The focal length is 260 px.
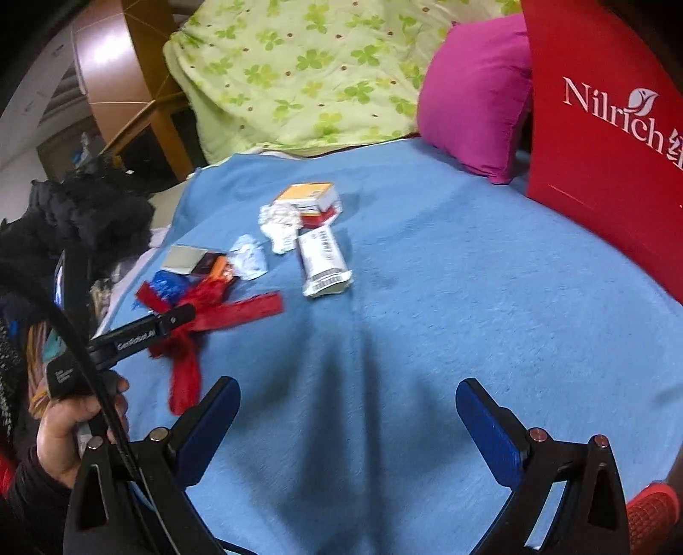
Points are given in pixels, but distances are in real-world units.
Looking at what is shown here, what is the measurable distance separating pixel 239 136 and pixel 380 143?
592 mm

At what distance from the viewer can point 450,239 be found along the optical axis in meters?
0.263

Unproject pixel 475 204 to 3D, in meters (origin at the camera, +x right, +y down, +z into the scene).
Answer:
(0.169, -0.127, 0.297)

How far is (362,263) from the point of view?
27.0cm

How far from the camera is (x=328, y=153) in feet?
2.242

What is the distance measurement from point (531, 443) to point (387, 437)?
11.0 cm

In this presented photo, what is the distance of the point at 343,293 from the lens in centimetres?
24.8

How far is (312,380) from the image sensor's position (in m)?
0.195

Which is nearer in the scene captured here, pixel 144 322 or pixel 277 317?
pixel 144 322

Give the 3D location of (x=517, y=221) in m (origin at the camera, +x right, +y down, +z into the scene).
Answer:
(0.210, -0.099, 0.261)

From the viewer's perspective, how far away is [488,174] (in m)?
0.337

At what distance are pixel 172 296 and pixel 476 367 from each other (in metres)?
0.332

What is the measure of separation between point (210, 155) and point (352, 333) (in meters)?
1.126

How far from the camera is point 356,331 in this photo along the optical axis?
215 mm

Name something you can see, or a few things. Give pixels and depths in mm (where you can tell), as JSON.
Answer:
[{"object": "bow", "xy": [205, 316], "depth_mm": 250}, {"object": "red paper bag", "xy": [606, 141]}]

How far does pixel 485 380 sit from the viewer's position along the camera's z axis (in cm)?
16.0

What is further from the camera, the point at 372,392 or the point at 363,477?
the point at 372,392

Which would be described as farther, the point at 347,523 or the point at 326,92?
the point at 326,92
